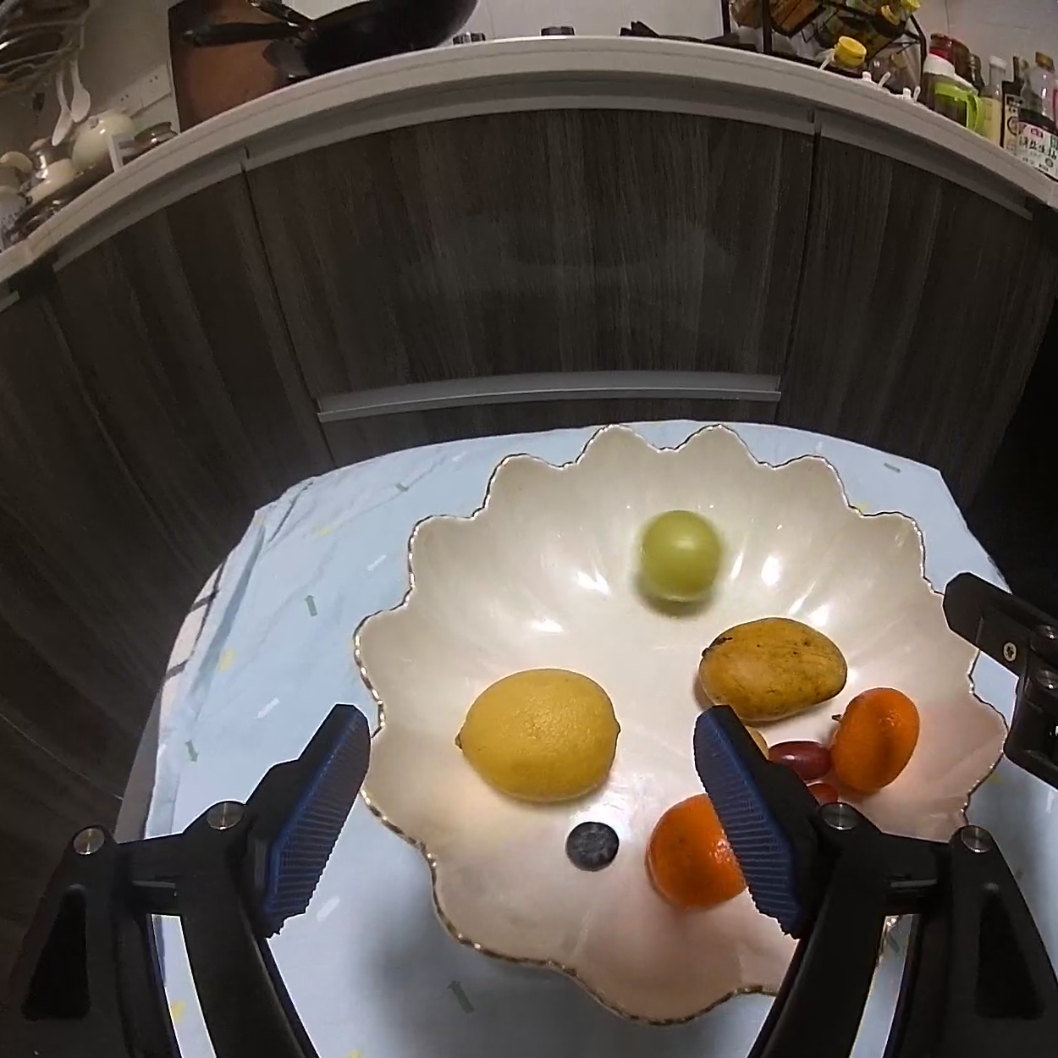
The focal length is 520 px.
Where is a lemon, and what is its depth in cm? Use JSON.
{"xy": [539, 735], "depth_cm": 18.4}
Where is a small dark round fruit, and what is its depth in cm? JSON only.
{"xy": [591, 845], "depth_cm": 19.0}
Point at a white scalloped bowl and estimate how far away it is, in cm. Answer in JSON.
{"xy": [530, 582], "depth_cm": 27.3}
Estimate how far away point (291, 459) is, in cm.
65.3
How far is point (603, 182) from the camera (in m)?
0.396
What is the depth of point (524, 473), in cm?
27.1
